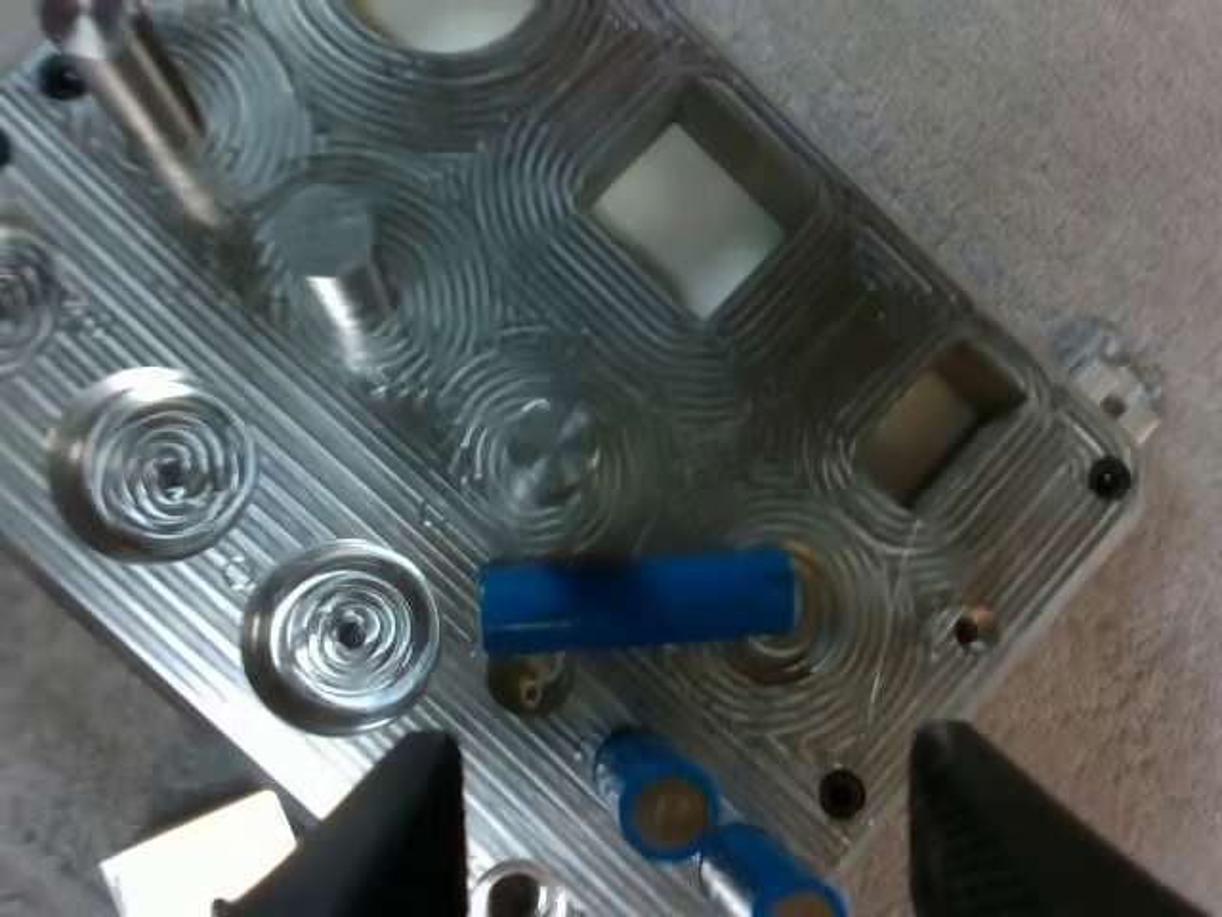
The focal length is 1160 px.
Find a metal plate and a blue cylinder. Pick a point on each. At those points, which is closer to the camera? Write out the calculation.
Metal plate: pixel (736, 419), depth ≈ 25.6 cm
Blue cylinder: pixel (541, 610), depth ≈ 23.0 cm
Compare the depths: 23.0 < 25.6
Closer: blue cylinder
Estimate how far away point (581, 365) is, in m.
0.253
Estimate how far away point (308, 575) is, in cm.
24.3
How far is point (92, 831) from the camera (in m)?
0.285
